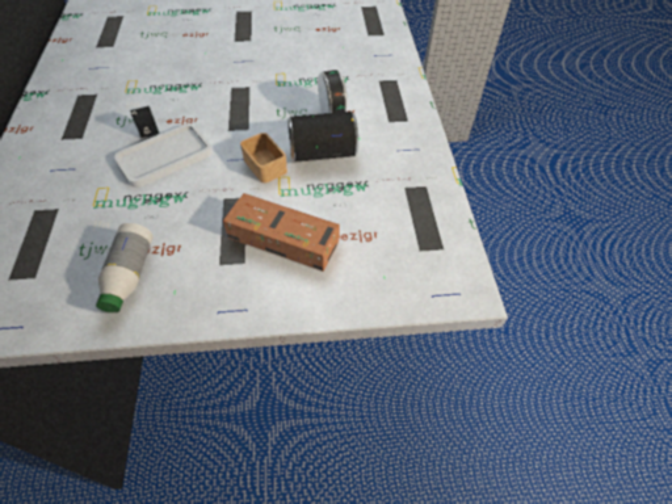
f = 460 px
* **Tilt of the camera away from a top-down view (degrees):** 35
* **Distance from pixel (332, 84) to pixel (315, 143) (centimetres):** 12.2
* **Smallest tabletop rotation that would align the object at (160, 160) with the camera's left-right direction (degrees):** 36
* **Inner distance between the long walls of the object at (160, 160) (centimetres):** 7.2
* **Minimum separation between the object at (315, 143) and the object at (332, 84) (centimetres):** 1.8
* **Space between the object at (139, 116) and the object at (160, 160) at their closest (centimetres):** 1.9
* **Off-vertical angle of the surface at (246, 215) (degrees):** 90
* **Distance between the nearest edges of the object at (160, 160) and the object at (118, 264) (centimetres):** 11.2
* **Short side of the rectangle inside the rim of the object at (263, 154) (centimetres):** 4.4
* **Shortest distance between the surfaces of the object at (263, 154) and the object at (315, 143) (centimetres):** 0.9
